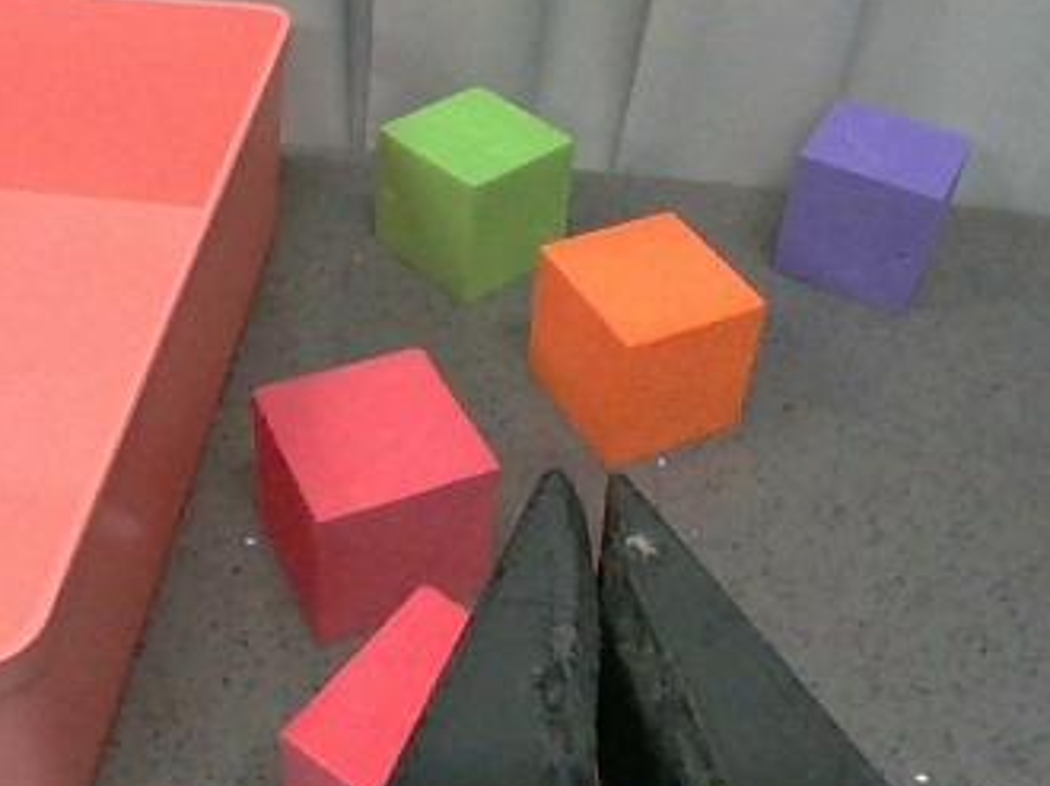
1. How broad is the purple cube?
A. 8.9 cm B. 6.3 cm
B
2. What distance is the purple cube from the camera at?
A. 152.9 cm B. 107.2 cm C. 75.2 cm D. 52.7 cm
D
